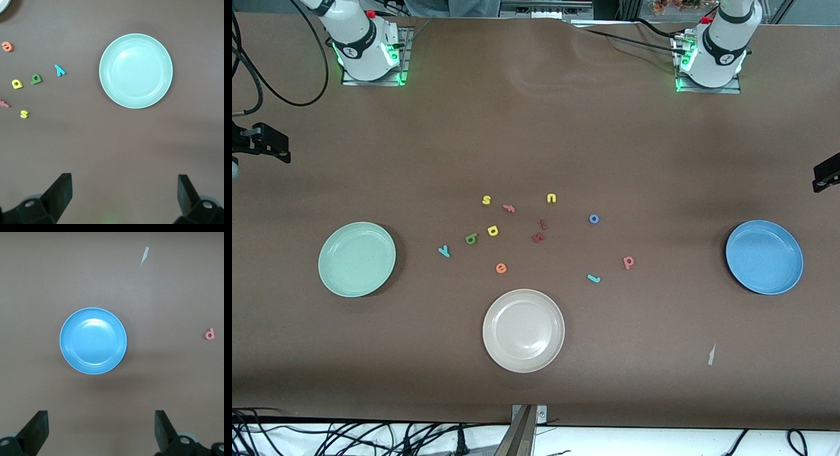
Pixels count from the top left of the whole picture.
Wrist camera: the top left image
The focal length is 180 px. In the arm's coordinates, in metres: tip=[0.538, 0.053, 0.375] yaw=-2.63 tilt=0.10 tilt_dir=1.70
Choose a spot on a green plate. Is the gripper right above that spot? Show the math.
Green plate: at (135, 70)
Going straight down, the gripper lands at: (137, 108)
Gap right in the picture ≈ -0.004 m
Gap up in the picture ≈ 0.105 m
Picture right, in the arm's axes = (cos(yaw), sin(yaw)) = (cos(-2.63), sin(-2.63)) = (-0.872, -0.490)
Picture up, in the arm's axes = (-sin(yaw), cos(yaw)) = (0.490, -0.872)
Move = gap right · picture right + gap up · picture up = -0.004 · (-0.872, -0.490) + 0.105 · (0.490, -0.872) = (0.055, -0.090) m
Target = tip + move = (0.538, 0.053) + (0.055, -0.090) = (0.593, -0.037) m
Length of the move = √(0.055² + (-0.090)²) = 0.105 m
Lined up (within 0.02 m)? 0.105 ≥ 0.02, so no
